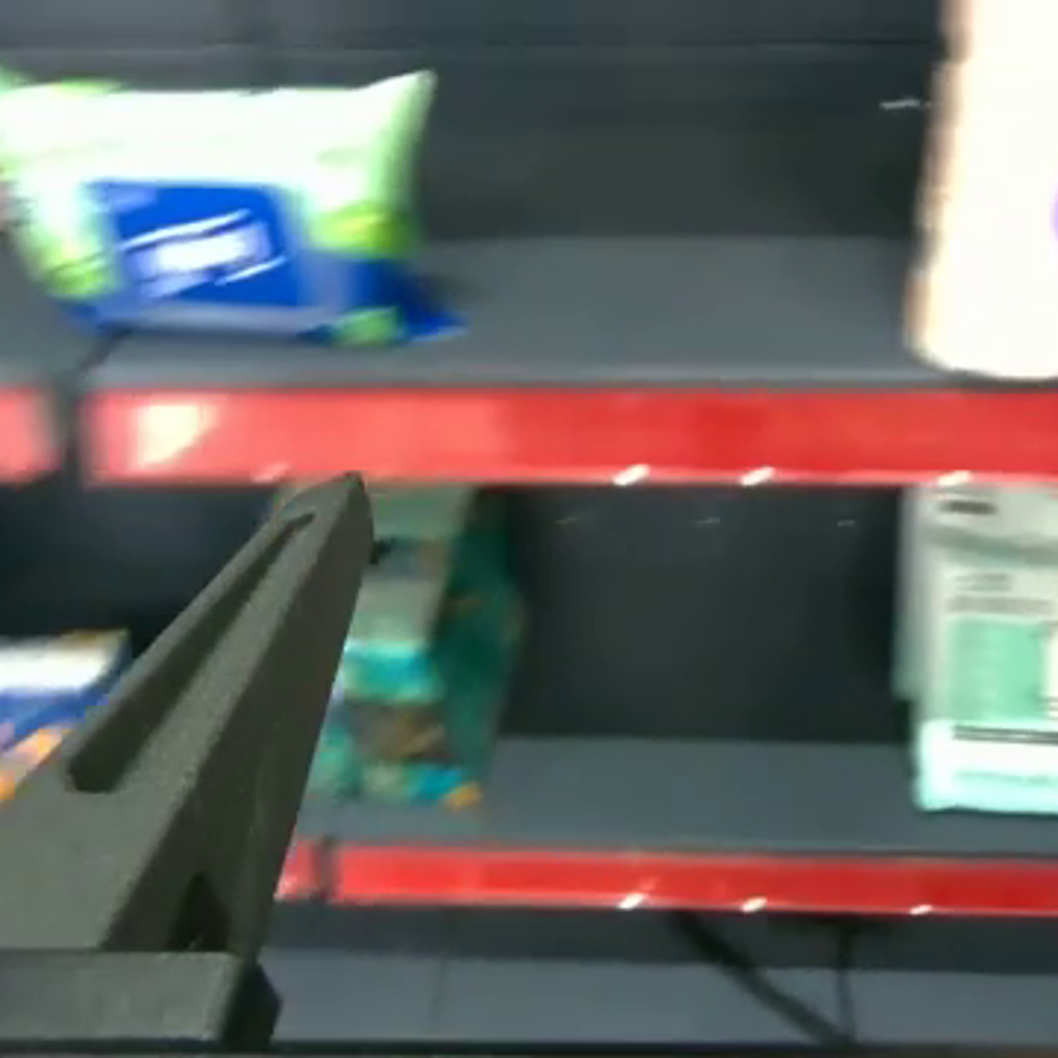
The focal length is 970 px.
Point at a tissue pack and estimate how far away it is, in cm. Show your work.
Pixel: (207, 204)
Edges: (187, 327), (196, 92)
Span in the image = √((196 - 187)² + (327 - 92)²) = 235 px
Actual span ≈ 9.8 cm
Depth = focal length · actual span / span in the image = 970 · 9.8 / 235 = 40.5 cm
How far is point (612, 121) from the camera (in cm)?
62.2
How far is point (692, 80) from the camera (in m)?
0.610
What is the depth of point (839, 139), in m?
0.595
